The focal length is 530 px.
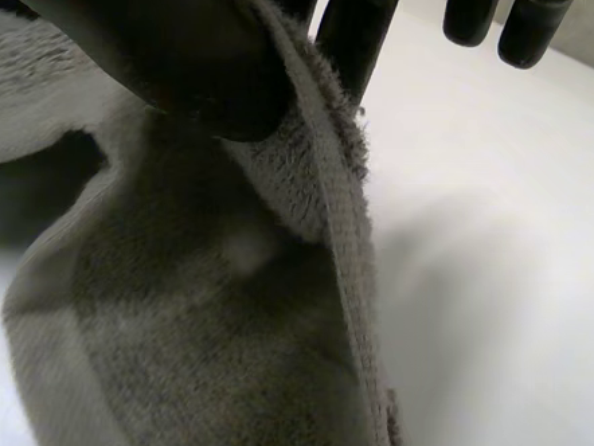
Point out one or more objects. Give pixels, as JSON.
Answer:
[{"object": "towel", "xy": [211, 374]}]

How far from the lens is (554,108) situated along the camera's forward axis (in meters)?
0.471

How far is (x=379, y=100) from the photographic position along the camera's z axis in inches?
15.73

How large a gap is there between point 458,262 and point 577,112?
0.934ft

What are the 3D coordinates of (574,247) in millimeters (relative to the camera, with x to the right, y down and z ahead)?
(172, 15, 323)

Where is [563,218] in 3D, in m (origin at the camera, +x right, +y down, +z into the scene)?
(0.176, -0.003, 0.343)

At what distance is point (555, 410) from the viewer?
24.1cm

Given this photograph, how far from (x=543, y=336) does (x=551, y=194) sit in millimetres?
130

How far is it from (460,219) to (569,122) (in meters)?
0.216

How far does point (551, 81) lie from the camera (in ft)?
1.739

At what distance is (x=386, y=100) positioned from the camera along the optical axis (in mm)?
402

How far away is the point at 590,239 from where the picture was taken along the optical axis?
0.333 meters

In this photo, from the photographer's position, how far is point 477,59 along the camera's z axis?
0.518m

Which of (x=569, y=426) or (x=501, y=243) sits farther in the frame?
(x=501, y=243)

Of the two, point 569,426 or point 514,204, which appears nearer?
point 569,426

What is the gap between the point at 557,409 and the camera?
241 millimetres

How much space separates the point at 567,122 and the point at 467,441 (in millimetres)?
337
